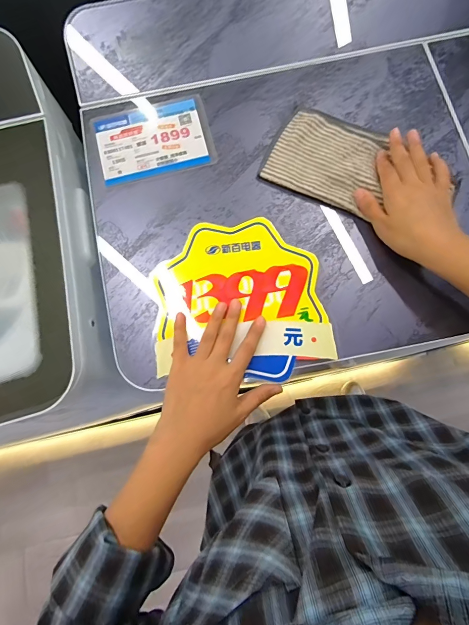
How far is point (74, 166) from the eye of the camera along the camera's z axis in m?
0.51

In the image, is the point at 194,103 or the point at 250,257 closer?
the point at 250,257

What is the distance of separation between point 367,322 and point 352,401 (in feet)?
0.44

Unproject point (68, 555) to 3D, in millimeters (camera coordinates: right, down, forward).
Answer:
(-154, 224, 307)

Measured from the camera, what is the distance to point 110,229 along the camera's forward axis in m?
0.41

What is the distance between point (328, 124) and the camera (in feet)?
1.39

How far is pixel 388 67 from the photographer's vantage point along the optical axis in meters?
0.45

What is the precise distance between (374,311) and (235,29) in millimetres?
421

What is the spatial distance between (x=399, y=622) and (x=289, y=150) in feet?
1.43

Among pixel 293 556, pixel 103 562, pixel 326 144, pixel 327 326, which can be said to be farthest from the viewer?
pixel 326 144

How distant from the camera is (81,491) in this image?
133.6 cm

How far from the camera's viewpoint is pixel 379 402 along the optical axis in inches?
17.61

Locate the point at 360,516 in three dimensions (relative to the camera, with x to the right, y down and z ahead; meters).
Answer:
(0.085, 0.138, 0.225)

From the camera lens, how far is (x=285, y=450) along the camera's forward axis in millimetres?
359

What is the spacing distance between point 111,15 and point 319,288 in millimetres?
461

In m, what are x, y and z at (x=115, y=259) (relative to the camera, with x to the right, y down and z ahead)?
(-0.145, -0.065, 0.401)

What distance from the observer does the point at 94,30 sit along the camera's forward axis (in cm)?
43.6

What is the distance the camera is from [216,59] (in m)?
0.45

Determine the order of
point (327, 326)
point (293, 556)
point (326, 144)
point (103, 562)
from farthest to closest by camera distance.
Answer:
1. point (326, 144)
2. point (327, 326)
3. point (103, 562)
4. point (293, 556)

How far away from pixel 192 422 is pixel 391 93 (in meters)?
0.49

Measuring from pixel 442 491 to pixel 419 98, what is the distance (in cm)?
47.6

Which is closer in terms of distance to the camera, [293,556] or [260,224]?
[293,556]

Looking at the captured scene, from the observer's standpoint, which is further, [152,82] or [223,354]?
[152,82]
